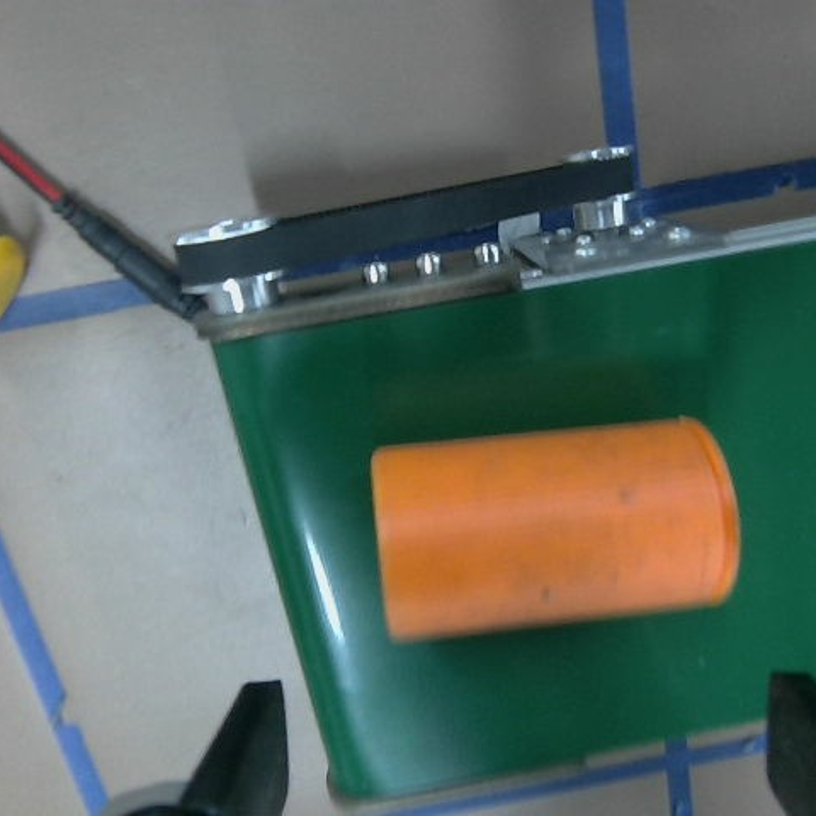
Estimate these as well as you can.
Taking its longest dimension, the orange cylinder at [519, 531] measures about 94 millimetres.
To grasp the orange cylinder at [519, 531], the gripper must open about 52 millimetres.
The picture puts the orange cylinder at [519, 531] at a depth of 202 millimetres.
